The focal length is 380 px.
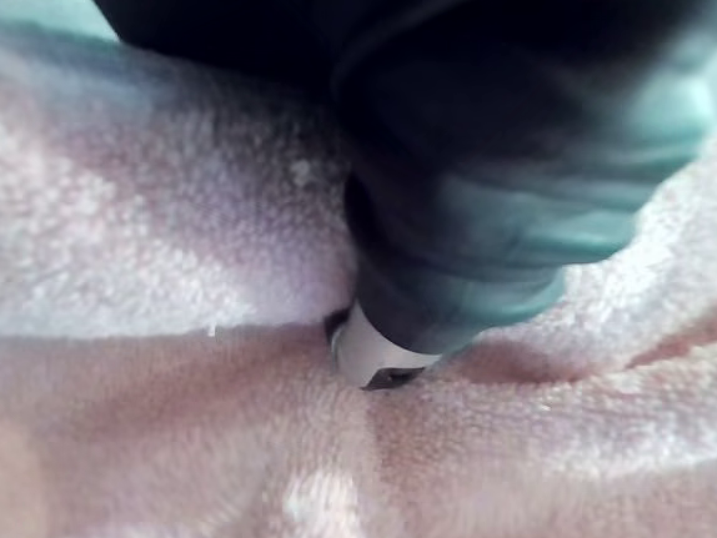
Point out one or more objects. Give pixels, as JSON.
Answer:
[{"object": "towel", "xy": [130, 262]}]

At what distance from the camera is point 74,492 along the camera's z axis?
0.11 meters

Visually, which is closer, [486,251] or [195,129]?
[486,251]

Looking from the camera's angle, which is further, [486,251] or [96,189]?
[96,189]

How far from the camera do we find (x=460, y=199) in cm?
6.3

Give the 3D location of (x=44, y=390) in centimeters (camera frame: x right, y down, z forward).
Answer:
(-10.0, 3.9, 11.7)

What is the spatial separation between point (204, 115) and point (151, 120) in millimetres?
12

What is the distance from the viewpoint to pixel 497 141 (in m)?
0.05

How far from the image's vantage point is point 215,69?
0.278 ft

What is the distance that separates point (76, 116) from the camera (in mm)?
86

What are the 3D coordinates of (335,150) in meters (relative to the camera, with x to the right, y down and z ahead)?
(-0.006, -0.029, 0.091)

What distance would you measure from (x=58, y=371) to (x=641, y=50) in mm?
157

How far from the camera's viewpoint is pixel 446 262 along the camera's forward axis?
0.240 feet

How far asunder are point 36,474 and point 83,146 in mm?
100

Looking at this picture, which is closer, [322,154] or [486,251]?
[486,251]

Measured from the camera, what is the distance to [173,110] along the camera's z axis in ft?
0.29

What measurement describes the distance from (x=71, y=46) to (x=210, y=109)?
3.1 cm

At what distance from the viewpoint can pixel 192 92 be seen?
0.09 meters
